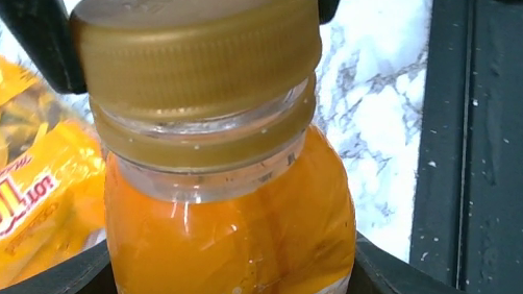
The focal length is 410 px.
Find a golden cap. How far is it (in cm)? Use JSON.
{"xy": [203, 40], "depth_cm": 5.2}
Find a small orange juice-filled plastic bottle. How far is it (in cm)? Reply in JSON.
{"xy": [230, 214], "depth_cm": 7.0}
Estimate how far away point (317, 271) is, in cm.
8.6
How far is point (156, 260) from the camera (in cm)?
7.3
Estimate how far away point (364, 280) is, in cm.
9.3
